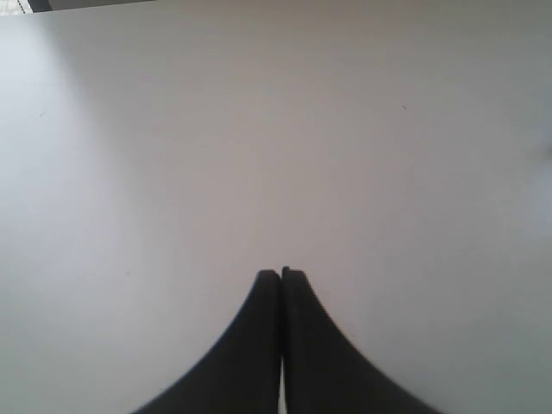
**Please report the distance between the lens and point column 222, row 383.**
The depth of point column 222, row 383 is 0.067 metres.

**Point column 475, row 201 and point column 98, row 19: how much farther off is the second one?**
Point column 98, row 19 is more remote from the camera than point column 475, row 201 by 0.329 metres.

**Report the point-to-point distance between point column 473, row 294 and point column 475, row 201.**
The 3D distance between point column 473, row 294 and point column 475, row 201 comes to 0.081 metres.

